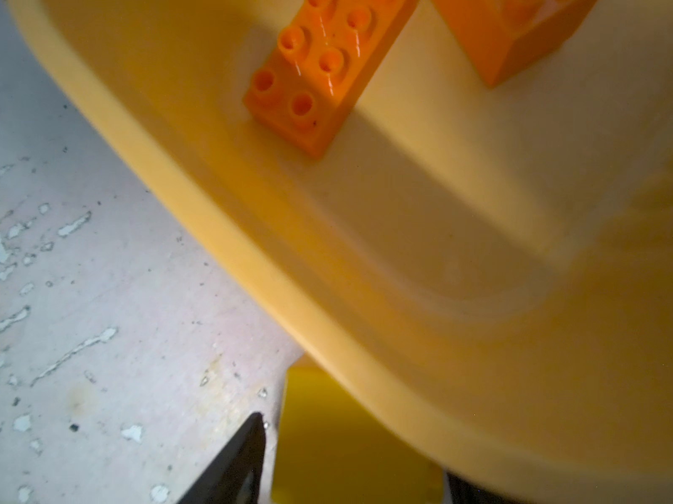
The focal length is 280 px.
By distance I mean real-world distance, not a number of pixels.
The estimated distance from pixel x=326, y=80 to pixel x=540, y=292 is 9.9cm.
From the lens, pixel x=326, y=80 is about 9.8cm away.
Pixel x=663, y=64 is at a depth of 9.5cm.
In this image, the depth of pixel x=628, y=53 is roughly 9.8cm.
